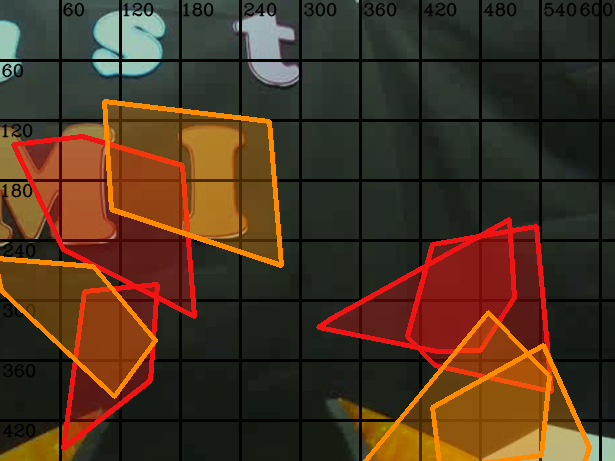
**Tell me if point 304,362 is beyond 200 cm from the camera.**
No.

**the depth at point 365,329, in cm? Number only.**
124.1

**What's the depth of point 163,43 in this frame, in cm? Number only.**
116.0

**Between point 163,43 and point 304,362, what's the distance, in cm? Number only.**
115.6

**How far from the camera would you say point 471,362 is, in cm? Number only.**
113.7

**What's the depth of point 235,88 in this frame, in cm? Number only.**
123.3

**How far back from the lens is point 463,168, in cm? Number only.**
120.4

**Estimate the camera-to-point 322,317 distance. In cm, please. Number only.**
119.8

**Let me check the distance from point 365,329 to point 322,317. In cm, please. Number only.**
14.4

